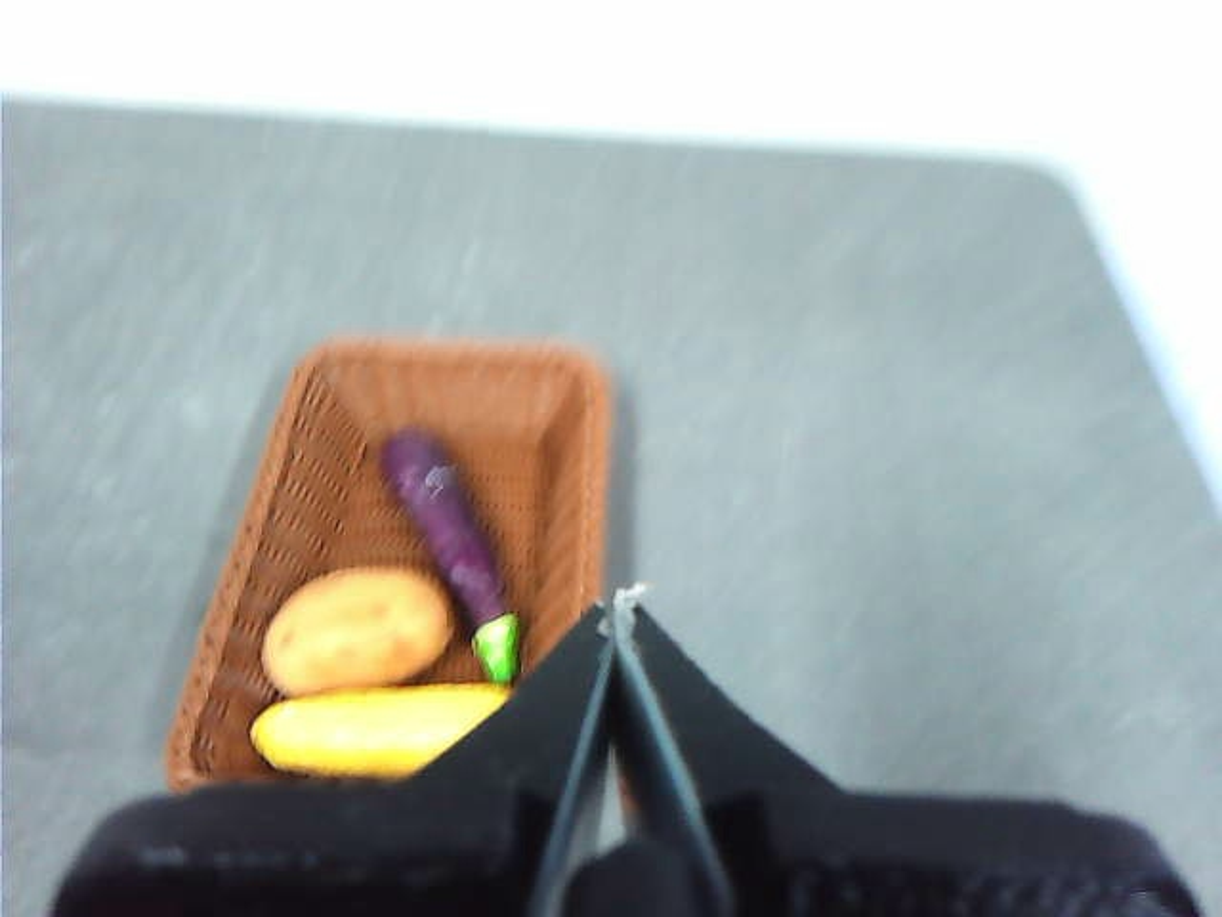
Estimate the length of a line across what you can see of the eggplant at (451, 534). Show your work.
Real size ≈ 15.7 cm
Edge pixels: (399, 430), (518, 666)
Size in pixels = √((518 - 399)² + (666 - 430)²) = 264 px
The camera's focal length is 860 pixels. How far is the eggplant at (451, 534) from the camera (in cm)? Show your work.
Depth = focal length × real size / size in pixels = 860 × 15.7 / 264 = 51.1 cm
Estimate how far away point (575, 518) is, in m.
0.49
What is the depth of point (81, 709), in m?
0.46
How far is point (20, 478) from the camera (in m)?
0.55
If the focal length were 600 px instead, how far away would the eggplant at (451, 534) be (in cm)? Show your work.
Depth = focal length × real size / size in pixels = 600 × 15.7 / 264 = 35.7 cm
